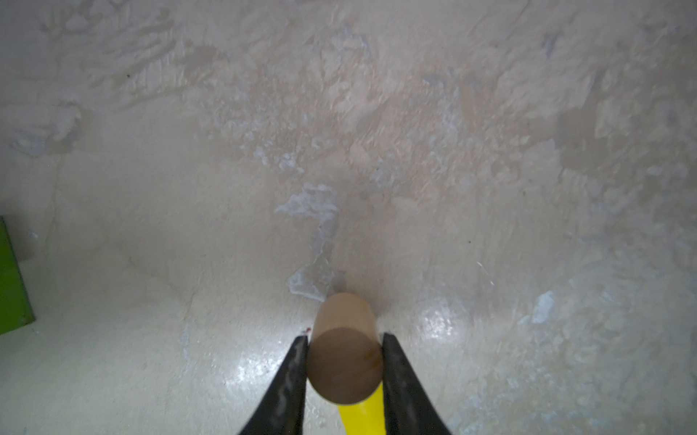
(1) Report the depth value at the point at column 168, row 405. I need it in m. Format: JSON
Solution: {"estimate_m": 0.137}
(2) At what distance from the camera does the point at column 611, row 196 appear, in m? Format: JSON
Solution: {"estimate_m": 0.117}
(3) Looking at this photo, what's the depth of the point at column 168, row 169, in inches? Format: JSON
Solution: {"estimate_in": 5.1}
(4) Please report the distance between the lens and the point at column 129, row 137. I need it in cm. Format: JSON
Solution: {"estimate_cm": 13.1}
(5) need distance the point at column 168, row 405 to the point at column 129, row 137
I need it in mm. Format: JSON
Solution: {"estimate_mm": 140}
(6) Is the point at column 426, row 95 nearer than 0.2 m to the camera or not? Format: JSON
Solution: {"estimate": true}
